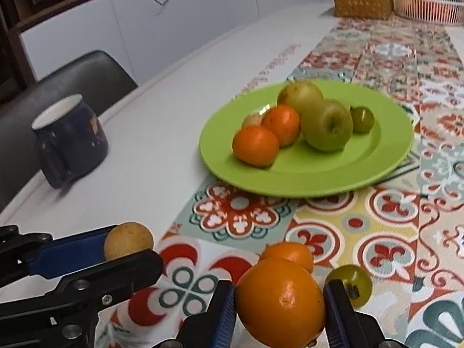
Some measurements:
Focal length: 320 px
**An instruction says 'move ___ from the green tomato near (355,277) to reach the orange near (279,300)' in the camera's view. Which word would make it wrong, left or right?**
right

**Is the orange near (279,300) the wrong answer to 'which is more to the right in this image, the orange near (279,300) or the green tomato near (355,277)?'**
yes

**Which way does the green apple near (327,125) travel if it's shoved outward, away from the photo's middle, right or left?**
right

**Which side edge, right or left, could the green apple reach with the shorter sideways trip?**
right

**If a waterline drawn on the image rose steadily from its bottom edge, which of the green apple or the orange near (279,300) would it reach last?**
the green apple

**If objects were handed over in order from the top of the image to the bottom, which of the green tomato near (355,277) or the green apple would be handed over last?**
the green tomato

